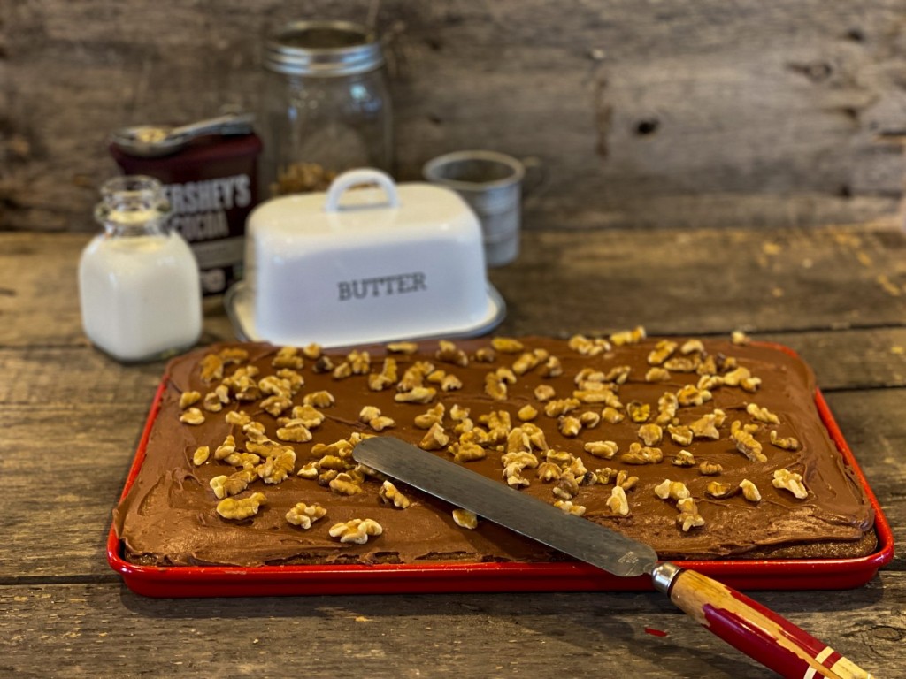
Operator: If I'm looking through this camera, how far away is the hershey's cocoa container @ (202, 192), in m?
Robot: I'd estimate 1.059 m.
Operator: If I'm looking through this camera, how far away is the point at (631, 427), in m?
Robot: I'd estimate 0.914 m.
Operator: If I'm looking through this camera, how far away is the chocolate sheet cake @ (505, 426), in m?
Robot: I'd estimate 0.909 m.
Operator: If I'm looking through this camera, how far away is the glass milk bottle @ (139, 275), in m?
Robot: I'd estimate 0.988 m.
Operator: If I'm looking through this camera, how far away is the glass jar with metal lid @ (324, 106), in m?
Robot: I'd estimate 1.108 m.
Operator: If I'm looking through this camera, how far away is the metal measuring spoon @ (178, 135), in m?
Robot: I'd estimate 1.039 m.
